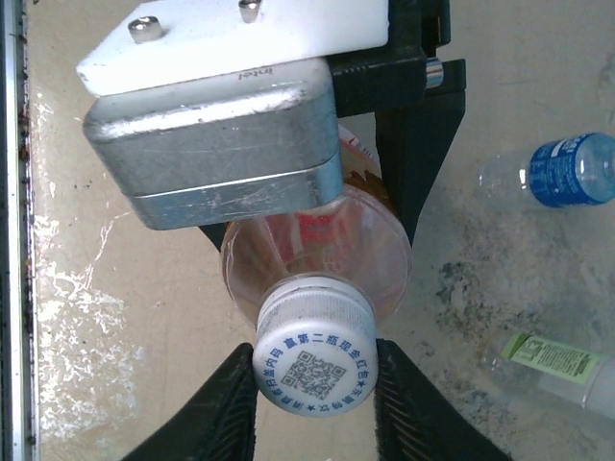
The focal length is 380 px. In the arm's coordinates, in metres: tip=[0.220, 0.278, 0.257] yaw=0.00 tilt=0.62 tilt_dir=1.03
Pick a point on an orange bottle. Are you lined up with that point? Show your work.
Orange bottle: at (317, 254)
Going straight down, the gripper lands at: (313, 356)
Gap right in the picture ≈ 0.008 m
Gap up in the picture ≈ 0.026 m
Picture right, in the arm's axes = (cos(yaw), sin(yaw)) = (cos(0.00), sin(0.00)) = (1.000, 0.000)
Picture up, in the arm's axes = (-sin(yaw), cos(yaw)) = (0.000, 1.000)
Move = gap right × picture right + gap up × picture up = 0.008 × (1.000, 0.000) + 0.026 × (0.000, 1.000) = (0.008, 0.026) m
New position = tip + move = (0.220, 0.278) + (0.008, 0.026) = (0.228, 0.304) m
Length of the move = √(0.008² + 0.026²) = 0.027 m
Lined up (within 0.02 m)? 0.027 ≥ 0.02, so no
